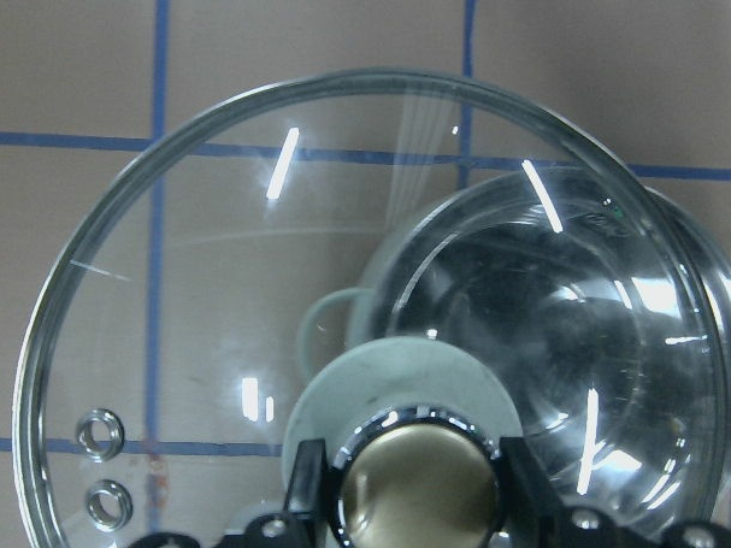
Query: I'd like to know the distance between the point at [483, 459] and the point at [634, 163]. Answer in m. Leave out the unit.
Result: 0.392
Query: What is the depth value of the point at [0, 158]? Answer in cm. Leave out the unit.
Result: 43.0
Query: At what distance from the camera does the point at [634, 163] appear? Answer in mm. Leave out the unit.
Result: 452
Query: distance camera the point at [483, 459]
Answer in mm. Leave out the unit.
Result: 139
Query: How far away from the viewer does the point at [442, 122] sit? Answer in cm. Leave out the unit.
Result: 44.4
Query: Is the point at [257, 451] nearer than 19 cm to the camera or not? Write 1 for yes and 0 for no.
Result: 0
